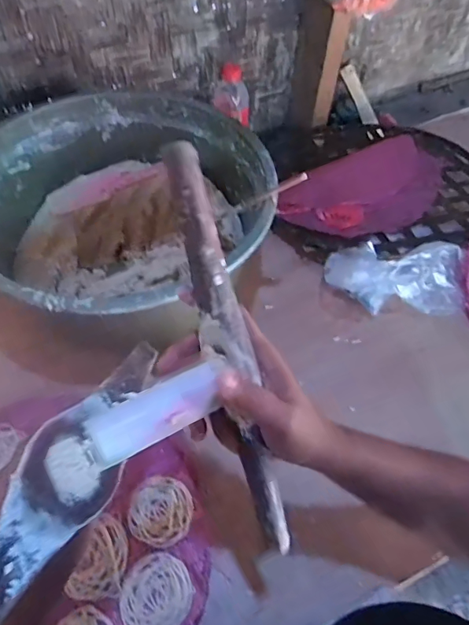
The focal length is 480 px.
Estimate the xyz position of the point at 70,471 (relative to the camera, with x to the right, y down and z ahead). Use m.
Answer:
(-0.109, 0.106, 0.317)

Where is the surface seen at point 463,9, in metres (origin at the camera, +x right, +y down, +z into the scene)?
(0.513, -0.679, 1.070)

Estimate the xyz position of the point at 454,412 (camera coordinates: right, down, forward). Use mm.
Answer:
(282, 128, 610)

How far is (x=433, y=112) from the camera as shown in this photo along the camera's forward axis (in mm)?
1178

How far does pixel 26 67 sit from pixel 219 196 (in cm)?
37.2

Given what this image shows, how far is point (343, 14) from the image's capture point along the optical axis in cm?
80.4

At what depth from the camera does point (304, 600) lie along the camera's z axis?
1.622ft

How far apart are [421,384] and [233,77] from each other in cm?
60.3

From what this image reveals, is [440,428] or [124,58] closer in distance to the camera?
[440,428]

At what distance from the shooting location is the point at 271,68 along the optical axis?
0.964 m

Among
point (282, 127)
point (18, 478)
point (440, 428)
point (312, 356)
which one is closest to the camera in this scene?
point (18, 478)

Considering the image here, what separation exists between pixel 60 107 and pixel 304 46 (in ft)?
1.593

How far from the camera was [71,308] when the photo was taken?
501mm

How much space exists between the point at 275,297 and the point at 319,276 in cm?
7.6

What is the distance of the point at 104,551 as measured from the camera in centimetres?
50.9

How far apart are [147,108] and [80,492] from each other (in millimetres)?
631

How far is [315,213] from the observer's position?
2.597 feet

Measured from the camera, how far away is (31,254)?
2.229ft

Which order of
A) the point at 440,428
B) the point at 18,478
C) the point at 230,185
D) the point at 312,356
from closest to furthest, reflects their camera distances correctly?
the point at 18,478 → the point at 440,428 → the point at 312,356 → the point at 230,185

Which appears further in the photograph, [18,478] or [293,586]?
[293,586]

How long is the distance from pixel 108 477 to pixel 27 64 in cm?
69.8

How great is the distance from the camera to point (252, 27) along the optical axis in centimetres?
87.2

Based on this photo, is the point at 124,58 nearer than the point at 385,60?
Yes
